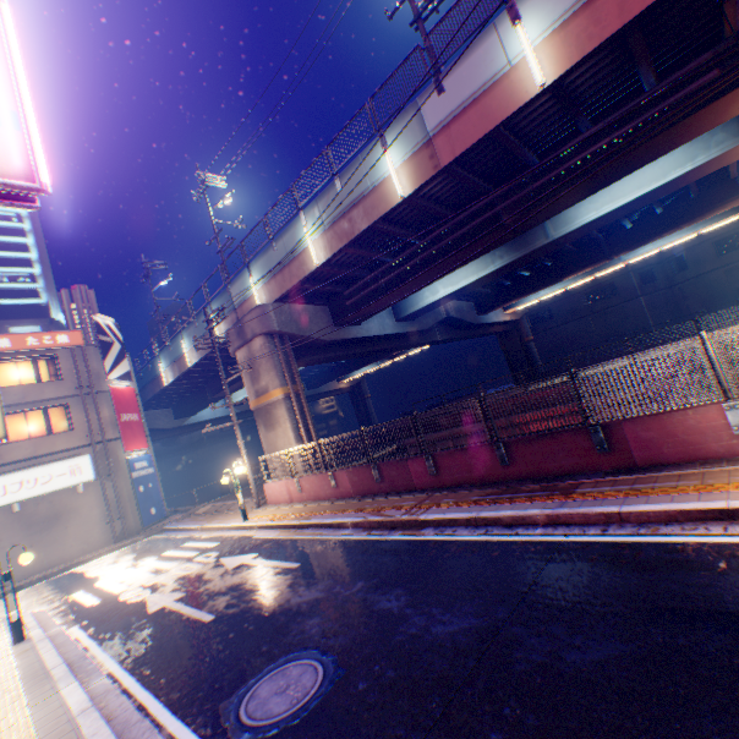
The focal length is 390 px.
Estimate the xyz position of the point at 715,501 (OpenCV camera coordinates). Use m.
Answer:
(5.03, 1.90, 5.66)

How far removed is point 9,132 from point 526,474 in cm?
1042

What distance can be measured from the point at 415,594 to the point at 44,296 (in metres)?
58.0

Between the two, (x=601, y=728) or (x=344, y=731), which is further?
(x=344, y=731)

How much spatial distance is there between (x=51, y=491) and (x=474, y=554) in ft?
77.3

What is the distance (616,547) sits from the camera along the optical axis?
5707mm

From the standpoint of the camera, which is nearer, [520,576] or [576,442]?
[520,576]

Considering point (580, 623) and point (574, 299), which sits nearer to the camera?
point (580, 623)

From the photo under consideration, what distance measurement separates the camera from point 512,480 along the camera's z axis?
9.75m

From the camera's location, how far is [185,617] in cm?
843

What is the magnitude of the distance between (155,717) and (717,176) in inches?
1259

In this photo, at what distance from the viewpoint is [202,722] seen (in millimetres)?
4844

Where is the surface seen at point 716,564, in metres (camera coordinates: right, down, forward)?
(4.12, 2.31, 4.64)

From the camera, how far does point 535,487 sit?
8796mm

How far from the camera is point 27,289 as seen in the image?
46.1m

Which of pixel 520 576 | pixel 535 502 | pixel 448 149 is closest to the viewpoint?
pixel 520 576

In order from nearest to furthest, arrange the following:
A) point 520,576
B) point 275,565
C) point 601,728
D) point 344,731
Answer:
point 601,728, point 344,731, point 520,576, point 275,565

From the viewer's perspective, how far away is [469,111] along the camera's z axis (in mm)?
11424

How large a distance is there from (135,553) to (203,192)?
65.6 feet

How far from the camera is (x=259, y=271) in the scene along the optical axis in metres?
19.9

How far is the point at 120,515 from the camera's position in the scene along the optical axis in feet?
74.5

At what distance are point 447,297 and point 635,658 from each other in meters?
21.4

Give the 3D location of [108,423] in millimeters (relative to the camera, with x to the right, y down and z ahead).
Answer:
(-15664, 3221, 23766)
